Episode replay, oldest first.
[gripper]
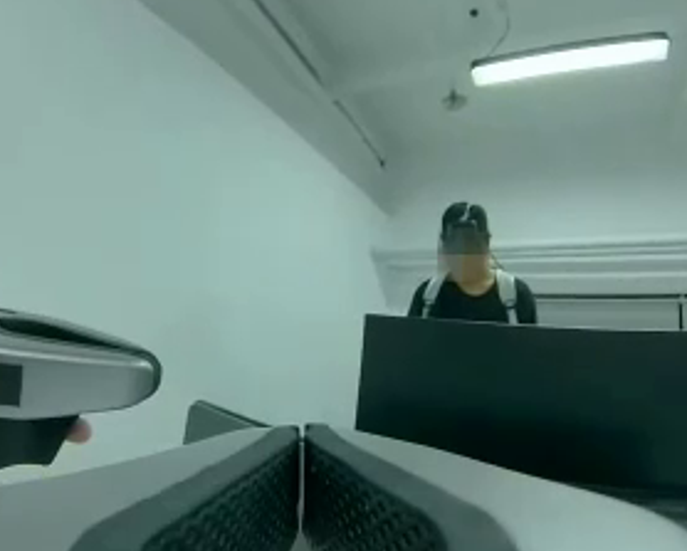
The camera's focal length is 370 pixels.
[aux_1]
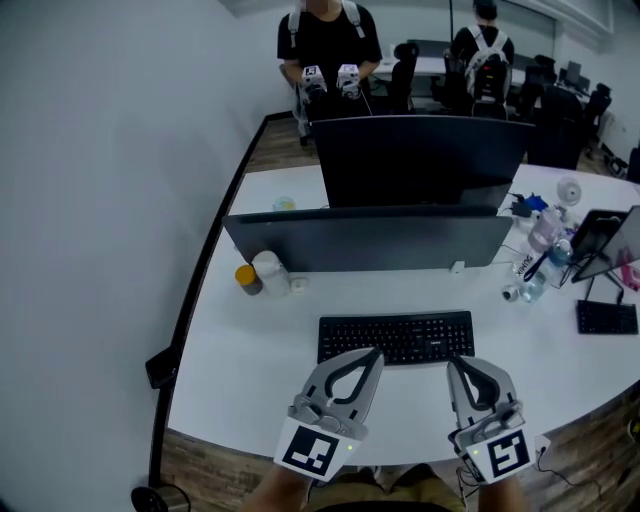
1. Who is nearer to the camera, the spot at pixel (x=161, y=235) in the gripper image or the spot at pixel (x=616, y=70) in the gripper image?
spot at pixel (x=161, y=235) in the gripper image
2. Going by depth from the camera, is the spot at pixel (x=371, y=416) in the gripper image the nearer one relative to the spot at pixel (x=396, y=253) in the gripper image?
Yes.
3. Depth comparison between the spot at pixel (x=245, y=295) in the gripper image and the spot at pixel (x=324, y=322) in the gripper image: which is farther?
spot at pixel (x=324, y=322) in the gripper image
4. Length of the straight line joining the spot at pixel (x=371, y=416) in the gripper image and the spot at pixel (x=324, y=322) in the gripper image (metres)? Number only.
2.08
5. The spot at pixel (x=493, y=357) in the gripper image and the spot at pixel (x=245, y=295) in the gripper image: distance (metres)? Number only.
1.65
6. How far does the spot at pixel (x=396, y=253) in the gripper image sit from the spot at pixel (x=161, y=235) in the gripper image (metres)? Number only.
2.41
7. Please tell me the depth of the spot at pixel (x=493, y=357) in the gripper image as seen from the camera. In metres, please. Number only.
0.56
